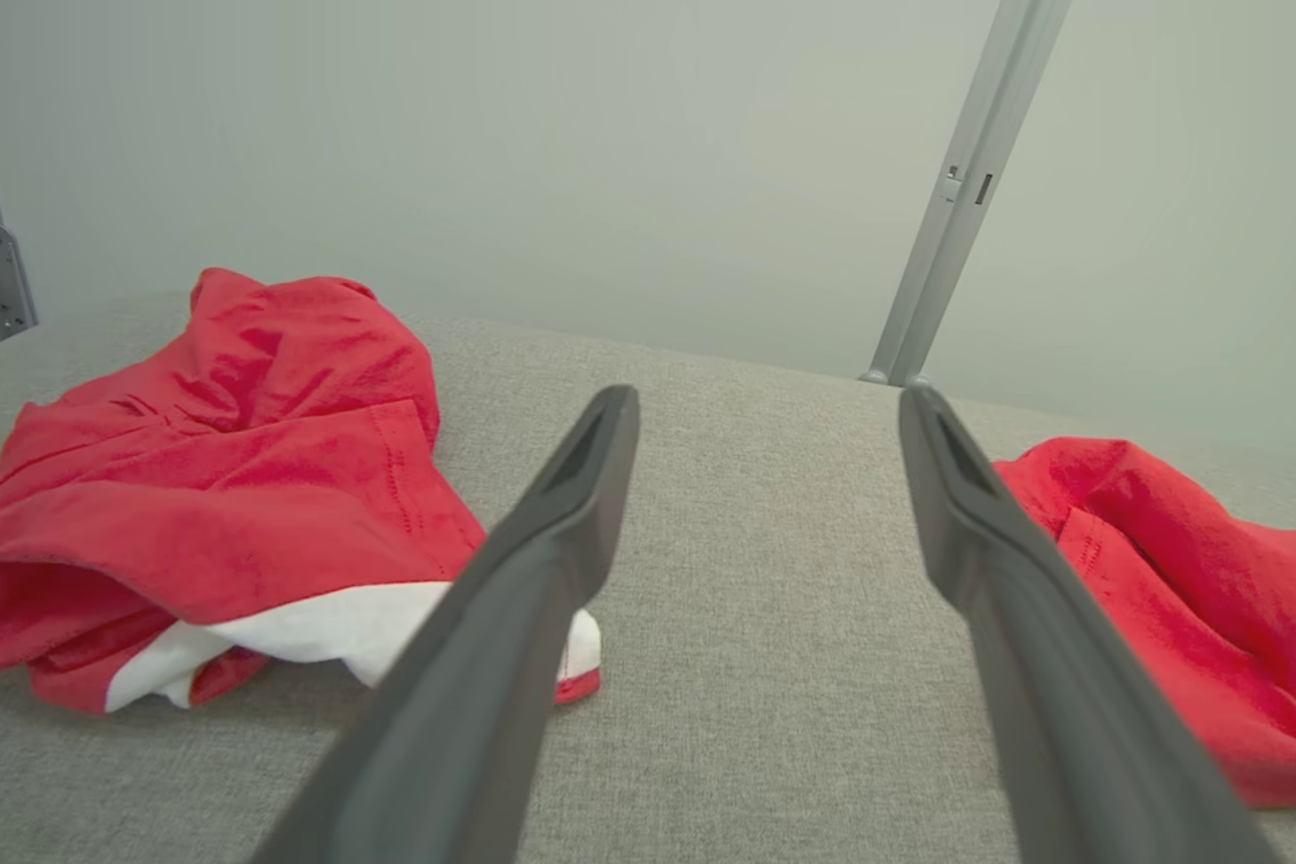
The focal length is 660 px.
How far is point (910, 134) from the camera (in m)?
0.70
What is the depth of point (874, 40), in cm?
64.9
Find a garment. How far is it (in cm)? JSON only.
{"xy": [219, 525], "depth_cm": 17.1}
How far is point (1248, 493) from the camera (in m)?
0.48
